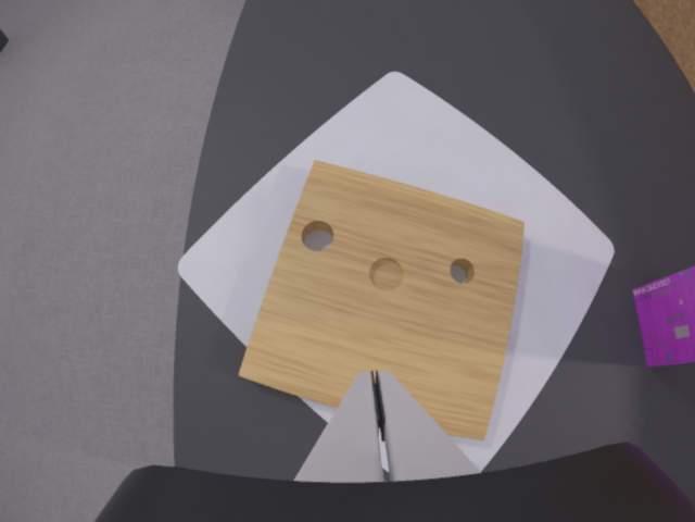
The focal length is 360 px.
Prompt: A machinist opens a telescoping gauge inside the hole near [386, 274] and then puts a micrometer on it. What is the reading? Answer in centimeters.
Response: 2.5 centimeters.

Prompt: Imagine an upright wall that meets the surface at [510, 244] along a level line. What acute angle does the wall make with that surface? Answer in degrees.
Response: 90°.

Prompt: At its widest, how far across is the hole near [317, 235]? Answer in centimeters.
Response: 2.4 centimeters.

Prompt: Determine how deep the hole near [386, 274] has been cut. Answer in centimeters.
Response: 0.5 centimeters.

